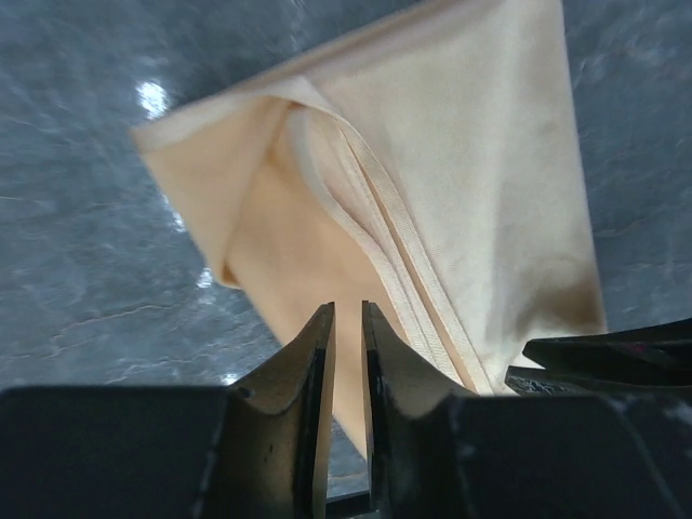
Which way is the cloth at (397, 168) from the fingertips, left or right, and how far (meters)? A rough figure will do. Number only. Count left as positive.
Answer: -0.02
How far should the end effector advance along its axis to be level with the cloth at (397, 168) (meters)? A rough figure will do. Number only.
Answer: 0.07
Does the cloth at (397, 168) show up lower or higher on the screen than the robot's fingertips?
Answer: higher
